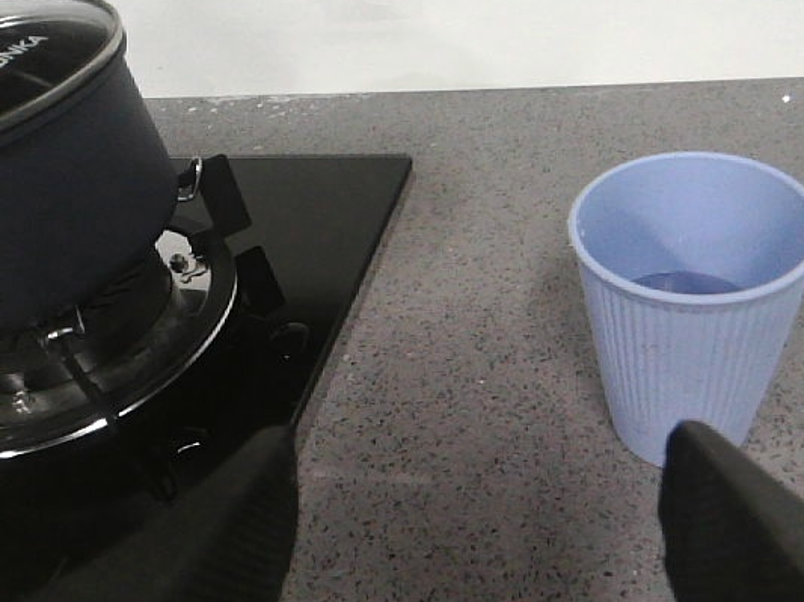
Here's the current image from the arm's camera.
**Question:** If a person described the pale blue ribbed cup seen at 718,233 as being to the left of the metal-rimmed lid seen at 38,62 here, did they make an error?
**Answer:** yes

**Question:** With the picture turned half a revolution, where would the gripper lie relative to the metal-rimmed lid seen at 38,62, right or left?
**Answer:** left

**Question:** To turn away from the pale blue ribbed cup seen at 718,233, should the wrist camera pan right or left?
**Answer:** left

